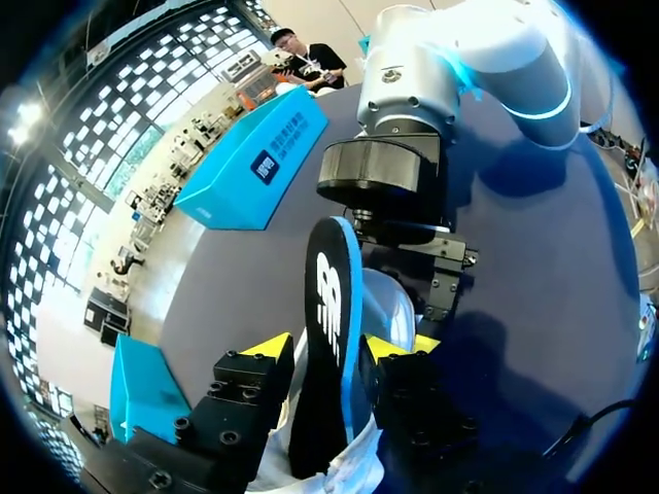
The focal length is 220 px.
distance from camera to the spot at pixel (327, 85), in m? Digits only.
1.437

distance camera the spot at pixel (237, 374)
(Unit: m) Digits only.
0.072

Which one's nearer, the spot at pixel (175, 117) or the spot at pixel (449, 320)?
spot at pixel (449, 320)

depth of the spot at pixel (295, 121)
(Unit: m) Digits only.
0.434

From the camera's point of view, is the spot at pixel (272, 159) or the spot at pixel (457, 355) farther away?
spot at pixel (272, 159)

